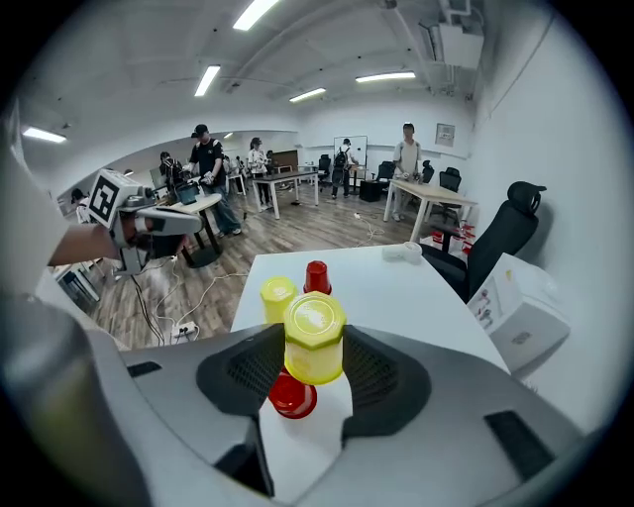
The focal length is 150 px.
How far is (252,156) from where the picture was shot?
273.1cm

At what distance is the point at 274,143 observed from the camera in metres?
5.443

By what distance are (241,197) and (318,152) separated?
3340 mm

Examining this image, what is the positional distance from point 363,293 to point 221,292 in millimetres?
1493

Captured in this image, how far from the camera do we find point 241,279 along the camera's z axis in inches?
59.75

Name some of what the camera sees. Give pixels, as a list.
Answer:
- red cup (292,395)

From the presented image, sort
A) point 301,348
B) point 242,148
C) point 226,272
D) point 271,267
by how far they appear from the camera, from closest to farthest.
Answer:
point 301,348, point 271,267, point 226,272, point 242,148

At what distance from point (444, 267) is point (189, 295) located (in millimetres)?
2144

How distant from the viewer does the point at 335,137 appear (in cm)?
437.2

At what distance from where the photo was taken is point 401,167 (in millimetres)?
2127

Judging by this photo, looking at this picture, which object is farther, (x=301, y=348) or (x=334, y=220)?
(x=334, y=220)

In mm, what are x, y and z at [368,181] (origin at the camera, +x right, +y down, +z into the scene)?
(1363, -1792, 3499)

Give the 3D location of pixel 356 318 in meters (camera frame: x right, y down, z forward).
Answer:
(0.093, 0.149, 0.314)

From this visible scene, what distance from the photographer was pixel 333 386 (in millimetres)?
202

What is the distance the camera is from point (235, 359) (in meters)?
0.062

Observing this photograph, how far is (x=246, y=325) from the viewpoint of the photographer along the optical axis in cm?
30.3

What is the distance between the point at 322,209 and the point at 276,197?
5.790 ft
